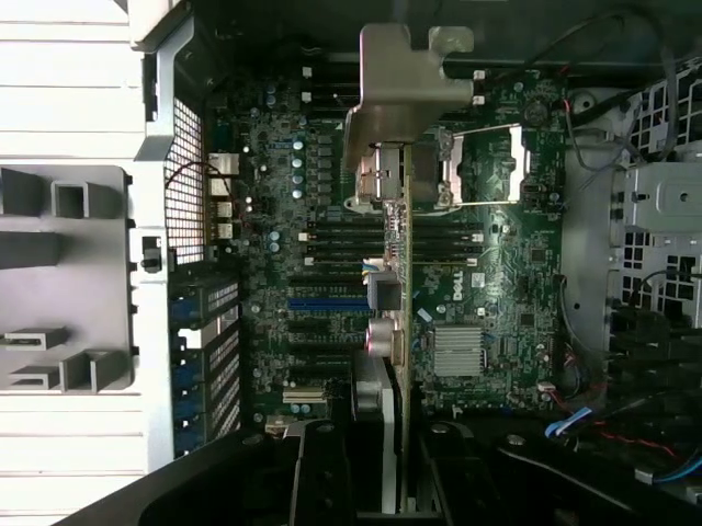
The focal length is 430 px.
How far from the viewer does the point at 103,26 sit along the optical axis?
0.38m

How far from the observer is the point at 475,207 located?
1.249 ft

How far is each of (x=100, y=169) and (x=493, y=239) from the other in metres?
0.36

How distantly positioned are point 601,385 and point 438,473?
1.260 ft

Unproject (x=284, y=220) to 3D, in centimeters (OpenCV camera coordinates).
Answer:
(-5.7, -4.2, 37.9)

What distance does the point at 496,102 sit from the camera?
37.4 cm

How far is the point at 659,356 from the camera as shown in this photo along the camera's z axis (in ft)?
1.05

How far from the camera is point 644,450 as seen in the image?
1.093 ft

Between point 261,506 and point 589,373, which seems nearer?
point 261,506

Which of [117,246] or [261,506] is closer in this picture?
[261,506]

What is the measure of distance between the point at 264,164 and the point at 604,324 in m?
0.35

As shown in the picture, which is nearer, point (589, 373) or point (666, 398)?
point (666, 398)

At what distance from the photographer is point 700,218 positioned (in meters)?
0.31

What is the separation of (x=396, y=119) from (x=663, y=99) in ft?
1.19

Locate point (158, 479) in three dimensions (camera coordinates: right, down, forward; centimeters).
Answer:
(-3.7, 4.1, 8.2)

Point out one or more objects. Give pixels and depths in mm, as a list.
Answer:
- circuit board (505,301): 388 mm

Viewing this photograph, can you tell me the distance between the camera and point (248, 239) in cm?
37.8

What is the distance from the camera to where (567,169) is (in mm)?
384
